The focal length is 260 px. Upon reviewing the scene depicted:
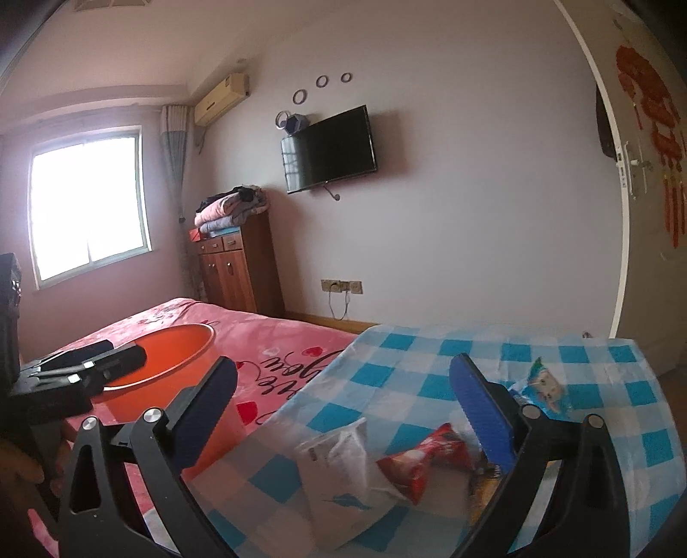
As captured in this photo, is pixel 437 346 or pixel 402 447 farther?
pixel 437 346

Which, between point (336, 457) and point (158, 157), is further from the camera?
point (158, 157)

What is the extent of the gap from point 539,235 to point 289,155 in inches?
65.92

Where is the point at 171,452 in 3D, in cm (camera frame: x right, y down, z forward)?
(-5.3, 5.1, 5.5)

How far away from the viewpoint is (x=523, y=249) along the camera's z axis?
1.15 meters

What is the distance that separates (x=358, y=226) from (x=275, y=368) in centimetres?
121.5

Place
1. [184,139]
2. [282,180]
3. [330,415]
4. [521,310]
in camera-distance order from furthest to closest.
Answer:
1. [184,139]
2. [282,180]
3. [521,310]
4. [330,415]

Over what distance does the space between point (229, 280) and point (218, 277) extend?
0.21 m

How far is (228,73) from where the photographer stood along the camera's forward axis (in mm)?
1769

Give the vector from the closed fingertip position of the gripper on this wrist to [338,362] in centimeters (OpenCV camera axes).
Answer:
(-1.6, 10.4, 33.3)

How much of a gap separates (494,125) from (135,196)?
3.17 metres

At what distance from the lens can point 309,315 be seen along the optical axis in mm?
2190

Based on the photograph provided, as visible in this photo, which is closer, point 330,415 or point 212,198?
point 330,415

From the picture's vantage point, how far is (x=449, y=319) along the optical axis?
151.7cm

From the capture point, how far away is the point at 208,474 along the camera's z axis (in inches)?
9.06

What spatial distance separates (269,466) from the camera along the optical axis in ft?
0.82

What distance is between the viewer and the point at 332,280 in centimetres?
194.4

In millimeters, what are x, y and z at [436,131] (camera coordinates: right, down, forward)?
(493, -833, 1214)

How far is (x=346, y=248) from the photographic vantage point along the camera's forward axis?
1787mm

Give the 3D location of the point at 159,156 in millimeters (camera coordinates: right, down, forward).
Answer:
(-2006, -1367, 2074)

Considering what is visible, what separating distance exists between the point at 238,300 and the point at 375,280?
1.25 meters

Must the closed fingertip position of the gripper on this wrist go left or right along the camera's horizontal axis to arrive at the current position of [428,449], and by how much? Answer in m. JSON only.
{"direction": "right", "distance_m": 0.080}

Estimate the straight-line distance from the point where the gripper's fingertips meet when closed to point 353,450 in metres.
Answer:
0.17

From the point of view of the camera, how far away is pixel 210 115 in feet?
6.76

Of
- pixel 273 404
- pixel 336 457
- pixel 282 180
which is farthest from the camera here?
pixel 282 180

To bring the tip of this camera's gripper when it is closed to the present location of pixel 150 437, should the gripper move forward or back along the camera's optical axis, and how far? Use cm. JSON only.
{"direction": "back", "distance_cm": 7.8}

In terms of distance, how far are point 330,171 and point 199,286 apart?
197.2 cm
